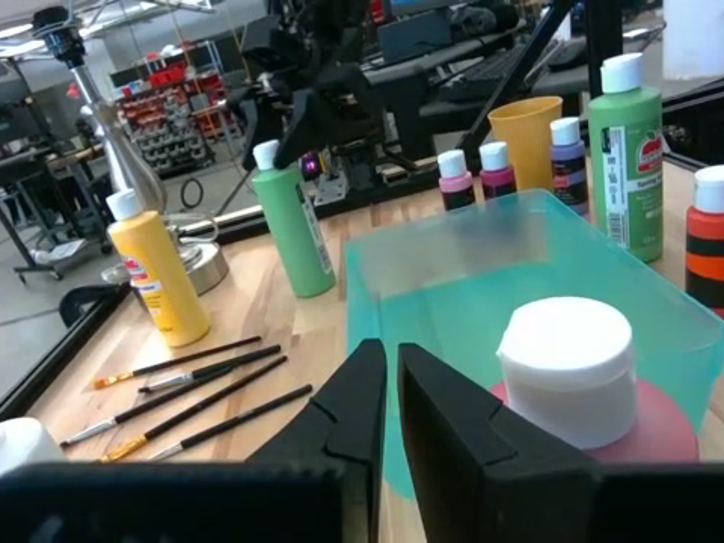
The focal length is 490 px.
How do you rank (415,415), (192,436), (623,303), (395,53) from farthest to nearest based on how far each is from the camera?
(395,53), (192,436), (623,303), (415,415)

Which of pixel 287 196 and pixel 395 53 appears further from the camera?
pixel 395 53

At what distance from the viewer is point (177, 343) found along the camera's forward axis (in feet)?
1.664

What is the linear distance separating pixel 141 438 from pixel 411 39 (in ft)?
3.873

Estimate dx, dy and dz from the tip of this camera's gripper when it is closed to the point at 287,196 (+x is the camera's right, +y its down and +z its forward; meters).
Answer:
(-0.079, -0.092, 0.361)

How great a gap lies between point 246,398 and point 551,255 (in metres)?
0.288

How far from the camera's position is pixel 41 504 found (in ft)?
0.115

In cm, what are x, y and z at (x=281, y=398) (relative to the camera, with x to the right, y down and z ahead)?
(-6.4, 10.0, 38.0)

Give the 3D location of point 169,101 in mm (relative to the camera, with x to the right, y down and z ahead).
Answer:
(-1641, -1446, 4102)

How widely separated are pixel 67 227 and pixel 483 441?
4.190m

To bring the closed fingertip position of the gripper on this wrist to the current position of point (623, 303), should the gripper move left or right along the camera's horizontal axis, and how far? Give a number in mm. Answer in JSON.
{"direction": "right", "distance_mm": 152}

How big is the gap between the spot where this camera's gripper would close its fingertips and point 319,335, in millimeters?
350

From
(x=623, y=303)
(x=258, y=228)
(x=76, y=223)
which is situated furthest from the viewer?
(x=76, y=223)

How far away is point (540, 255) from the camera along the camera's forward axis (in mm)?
440

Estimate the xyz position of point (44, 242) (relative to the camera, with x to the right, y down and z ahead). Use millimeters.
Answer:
(-2405, -223, 3591)

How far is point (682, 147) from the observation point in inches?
30.19

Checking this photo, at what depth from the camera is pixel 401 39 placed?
1257 mm

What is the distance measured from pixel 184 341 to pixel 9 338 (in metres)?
2.639

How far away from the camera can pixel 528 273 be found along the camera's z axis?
0.427m

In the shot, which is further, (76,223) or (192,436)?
(76,223)

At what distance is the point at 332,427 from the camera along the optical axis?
67 millimetres

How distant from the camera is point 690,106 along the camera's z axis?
74.2 centimetres

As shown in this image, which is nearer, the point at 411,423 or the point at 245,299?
the point at 411,423

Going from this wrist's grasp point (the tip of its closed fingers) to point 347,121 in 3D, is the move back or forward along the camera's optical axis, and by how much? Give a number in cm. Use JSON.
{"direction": "forward", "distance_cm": 34.8}

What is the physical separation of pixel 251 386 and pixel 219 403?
3.0 cm

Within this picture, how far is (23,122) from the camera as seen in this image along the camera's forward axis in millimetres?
3447

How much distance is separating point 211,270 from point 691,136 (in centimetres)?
73.9
